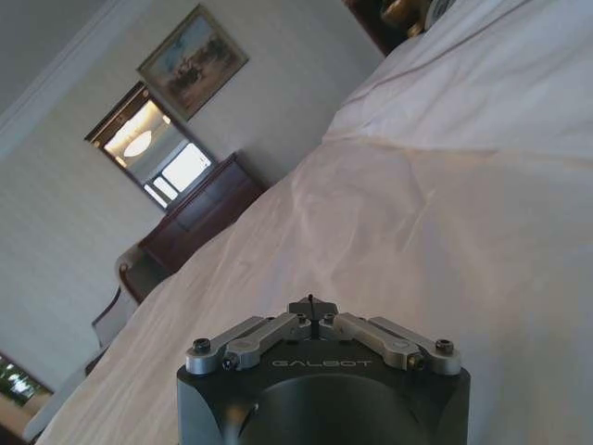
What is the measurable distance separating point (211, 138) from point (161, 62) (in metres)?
0.76

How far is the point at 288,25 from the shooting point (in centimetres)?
311.7

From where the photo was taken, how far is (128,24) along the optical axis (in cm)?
303.4

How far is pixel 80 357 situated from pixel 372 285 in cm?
426.4

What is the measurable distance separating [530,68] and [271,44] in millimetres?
3203

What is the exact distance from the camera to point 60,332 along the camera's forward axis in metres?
3.63

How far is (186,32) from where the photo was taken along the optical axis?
10.089 ft

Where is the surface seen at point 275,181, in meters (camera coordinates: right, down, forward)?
(-0.157, -0.409, 3.422)

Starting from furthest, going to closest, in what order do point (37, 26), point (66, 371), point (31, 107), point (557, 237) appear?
1. point (66, 371)
2. point (31, 107)
3. point (37, 26)
4. point (557, 237)

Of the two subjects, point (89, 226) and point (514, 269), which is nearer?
point (514, 269)

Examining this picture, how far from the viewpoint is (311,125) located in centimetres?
332.3

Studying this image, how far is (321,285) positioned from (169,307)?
648 millimetres

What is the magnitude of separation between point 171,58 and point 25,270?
8.013 ft

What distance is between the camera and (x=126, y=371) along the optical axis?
78.8 centimetres

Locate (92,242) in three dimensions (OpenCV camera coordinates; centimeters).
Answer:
(-191.0, 16.9, 344.2)

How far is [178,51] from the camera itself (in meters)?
3.11

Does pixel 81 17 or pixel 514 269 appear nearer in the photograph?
pixel 514 269

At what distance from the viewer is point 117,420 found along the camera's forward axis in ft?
1.83

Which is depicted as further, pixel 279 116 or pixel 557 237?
pixel 279 116

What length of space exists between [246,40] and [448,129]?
3.12 metres

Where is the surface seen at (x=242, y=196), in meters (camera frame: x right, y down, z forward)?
(-0.409, -0.235, 2.976)

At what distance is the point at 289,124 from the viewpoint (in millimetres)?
3310

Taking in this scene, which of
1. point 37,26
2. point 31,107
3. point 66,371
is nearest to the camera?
point 37,26
